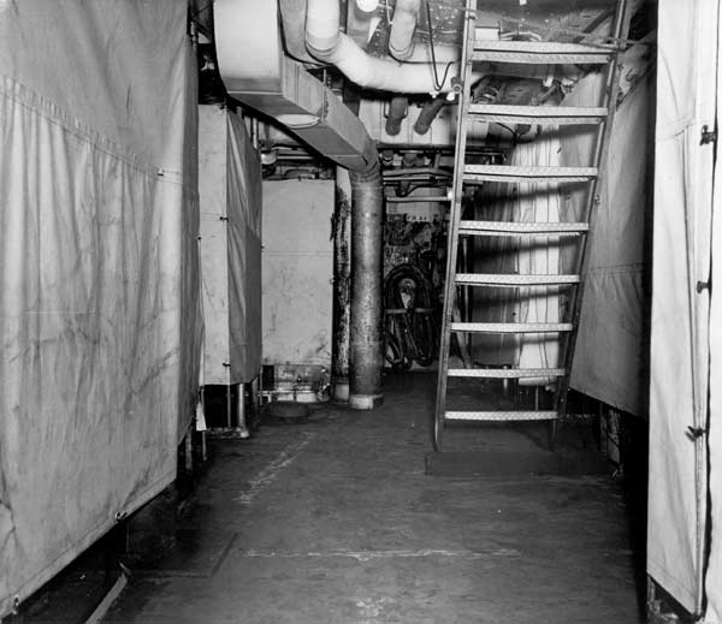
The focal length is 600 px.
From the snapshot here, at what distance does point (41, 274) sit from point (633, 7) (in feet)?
10.2

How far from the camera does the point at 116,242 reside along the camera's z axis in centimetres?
188

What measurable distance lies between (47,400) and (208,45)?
9.61 feet

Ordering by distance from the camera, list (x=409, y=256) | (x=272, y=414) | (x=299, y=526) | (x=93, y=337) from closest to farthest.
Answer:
(x=93, y=337) < (x=299, y=526) < (x=272, y=414) < (x=409, y=256)

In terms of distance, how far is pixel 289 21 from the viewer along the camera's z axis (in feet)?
9.36

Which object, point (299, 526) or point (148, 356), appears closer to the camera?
point (148, 356)

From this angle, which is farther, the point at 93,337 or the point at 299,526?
the point at 299,526

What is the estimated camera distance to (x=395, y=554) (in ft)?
8.32

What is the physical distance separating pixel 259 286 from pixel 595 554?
3700 mm

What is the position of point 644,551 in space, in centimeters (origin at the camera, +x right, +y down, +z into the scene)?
(120, 101, 252)

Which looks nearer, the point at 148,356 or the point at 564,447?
the point at 148,356

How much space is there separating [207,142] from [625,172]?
270cm

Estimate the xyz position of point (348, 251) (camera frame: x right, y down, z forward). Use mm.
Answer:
(-132, -628, 6227)

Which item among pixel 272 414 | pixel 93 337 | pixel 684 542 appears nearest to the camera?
pixel 684 542

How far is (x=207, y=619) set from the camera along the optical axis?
2.04 metres

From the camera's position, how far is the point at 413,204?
29.3 ft

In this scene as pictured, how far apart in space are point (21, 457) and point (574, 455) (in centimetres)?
317

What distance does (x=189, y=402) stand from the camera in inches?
113

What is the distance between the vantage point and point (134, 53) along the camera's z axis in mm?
2066

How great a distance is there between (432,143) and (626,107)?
100 inches

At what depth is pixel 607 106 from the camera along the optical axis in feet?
9.60

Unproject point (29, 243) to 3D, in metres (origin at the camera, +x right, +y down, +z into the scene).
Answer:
(-0.74, -0.15, 1.34)

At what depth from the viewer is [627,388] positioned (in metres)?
3.18
